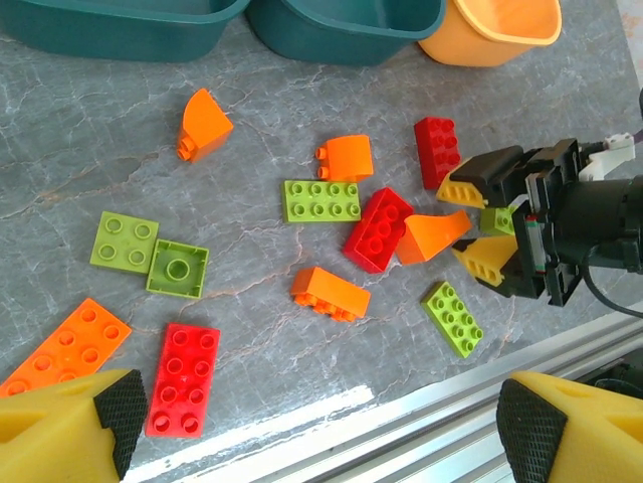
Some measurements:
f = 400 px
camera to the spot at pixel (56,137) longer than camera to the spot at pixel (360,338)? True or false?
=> false
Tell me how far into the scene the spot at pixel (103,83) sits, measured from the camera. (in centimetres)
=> 25.9 cm
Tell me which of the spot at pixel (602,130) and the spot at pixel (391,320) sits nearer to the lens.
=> the spot at pixel (391,320)
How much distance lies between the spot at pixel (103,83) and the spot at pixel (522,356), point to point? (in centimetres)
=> 43.0 cm
